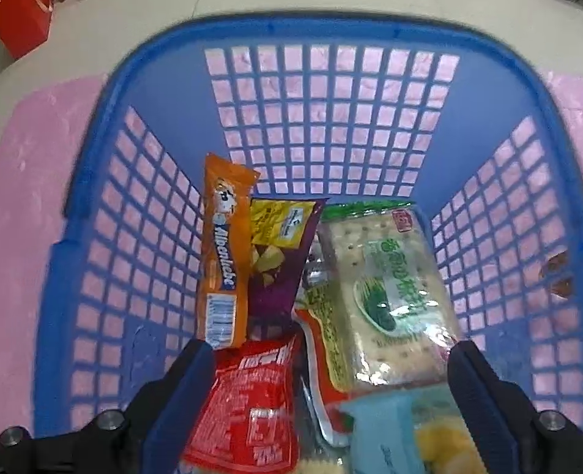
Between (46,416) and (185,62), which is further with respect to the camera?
(185,62)

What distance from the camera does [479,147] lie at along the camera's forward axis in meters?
0.161

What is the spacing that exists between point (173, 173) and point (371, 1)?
1.109 metres

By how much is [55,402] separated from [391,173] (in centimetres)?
20.5

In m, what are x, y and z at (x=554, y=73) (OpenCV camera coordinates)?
(0.265, -0.171, 0.288)

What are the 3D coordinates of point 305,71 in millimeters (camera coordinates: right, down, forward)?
(5, -74, 157)

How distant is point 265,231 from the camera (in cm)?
22.2

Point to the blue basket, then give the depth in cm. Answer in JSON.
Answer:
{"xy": [565, 150], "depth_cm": 10.9}

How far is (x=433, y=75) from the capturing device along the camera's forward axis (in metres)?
0.150

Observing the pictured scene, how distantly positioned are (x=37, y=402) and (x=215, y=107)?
15.0 centimetres

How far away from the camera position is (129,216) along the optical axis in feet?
0.469

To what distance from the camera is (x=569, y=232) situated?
0.103 meters

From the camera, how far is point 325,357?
0.180 meters

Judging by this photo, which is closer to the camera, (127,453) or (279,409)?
(127,453)

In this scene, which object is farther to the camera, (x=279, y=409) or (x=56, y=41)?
(x=56, y=41)

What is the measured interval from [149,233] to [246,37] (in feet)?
0.309

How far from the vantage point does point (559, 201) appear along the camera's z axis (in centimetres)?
10.9

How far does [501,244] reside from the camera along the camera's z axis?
5.87 inches
